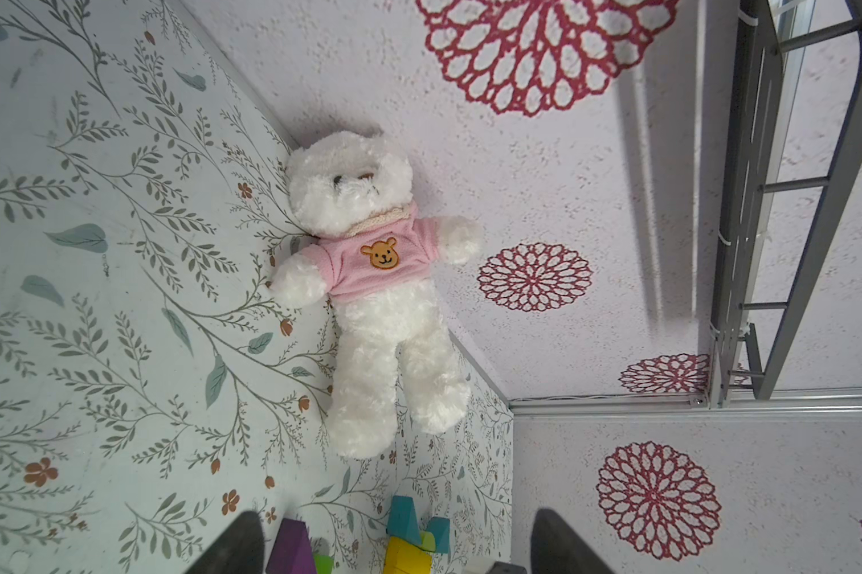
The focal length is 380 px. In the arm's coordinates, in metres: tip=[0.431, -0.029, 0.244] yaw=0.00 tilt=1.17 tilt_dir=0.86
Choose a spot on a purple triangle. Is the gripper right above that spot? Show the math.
Purple triangle: pixel (290, 565)
Going straight down, the gripper lands at: (57, 477)
Offset right in the image ~ -0.029 m, ignoring height (the point only appears right of the landing spot because of the viewpoint)
Offset up in the image ~ -0.003 m
Image right, in the arm's axes = (cos(yaw), sin(yaw)) = (cos(0.00), sin(0.00)) = (1.000, 0.000)
Image up, in the arm's axes = (-sin(yaw), cos(yaw)) = (0.000, 1.000)
Move = offset right * image right + offset up * image up = -0.029 * (1.000, 0.000) + (-0.003) * (0.000, 1.000) = (-0.029, -0.003) m
Target = tip + move = (0.431, -0.029) + (-0.029, -0.003) = (0.402, -0.032) m
Distance to move = sqrt((-0.029)**2 + (-0.003)**2) = 0.029 m
Lined up (within 0.02 m)? 0.029 >= 0.02, so no
